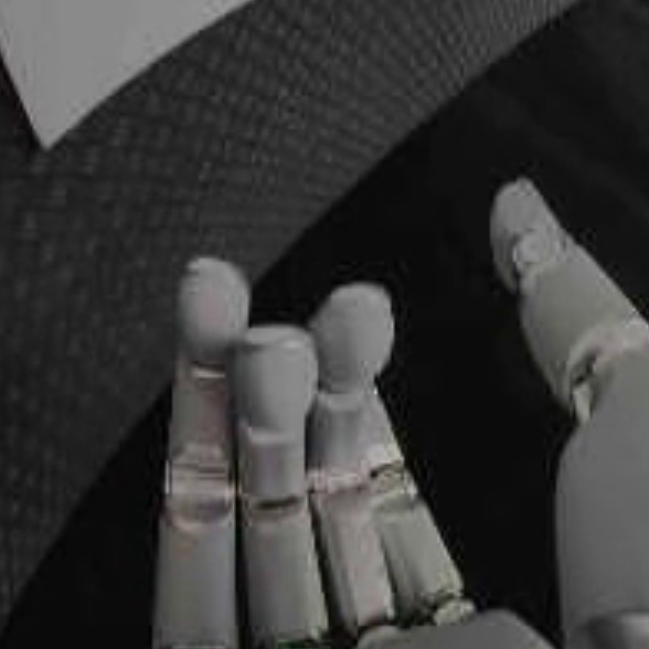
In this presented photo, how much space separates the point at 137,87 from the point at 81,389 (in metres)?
0.11

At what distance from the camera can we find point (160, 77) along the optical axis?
129 millimetres

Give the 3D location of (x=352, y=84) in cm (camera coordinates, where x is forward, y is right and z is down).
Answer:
(21.3, 1.0, -9.6)

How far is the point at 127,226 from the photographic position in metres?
0.16

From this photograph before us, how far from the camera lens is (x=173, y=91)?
137 mm

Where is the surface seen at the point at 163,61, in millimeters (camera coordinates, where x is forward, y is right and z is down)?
(125, -51, -61)

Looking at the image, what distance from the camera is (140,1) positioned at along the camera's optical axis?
0.10m

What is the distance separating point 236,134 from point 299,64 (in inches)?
1.34

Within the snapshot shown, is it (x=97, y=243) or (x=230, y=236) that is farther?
(x=230, y=236)

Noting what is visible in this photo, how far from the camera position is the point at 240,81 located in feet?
0.52

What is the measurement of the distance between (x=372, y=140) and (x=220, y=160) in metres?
0.12

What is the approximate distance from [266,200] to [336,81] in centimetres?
5.8

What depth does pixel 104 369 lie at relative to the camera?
0.647 feet

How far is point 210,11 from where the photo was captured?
0.409 ft

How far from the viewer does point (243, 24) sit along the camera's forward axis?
0.14 m

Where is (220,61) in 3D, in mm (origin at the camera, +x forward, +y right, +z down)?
(143, -39, -70)

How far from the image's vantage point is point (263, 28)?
14.7cm

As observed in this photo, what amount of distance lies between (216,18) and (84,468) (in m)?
0.19

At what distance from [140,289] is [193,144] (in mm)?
57
